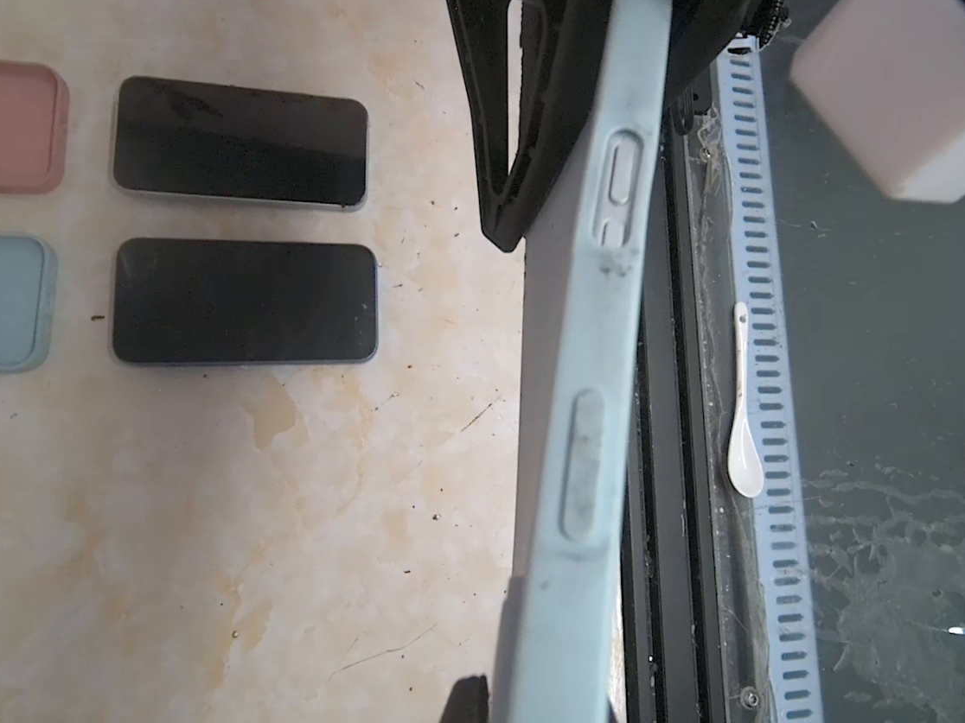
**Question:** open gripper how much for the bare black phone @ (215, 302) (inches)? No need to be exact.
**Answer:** It measures about 3 in.

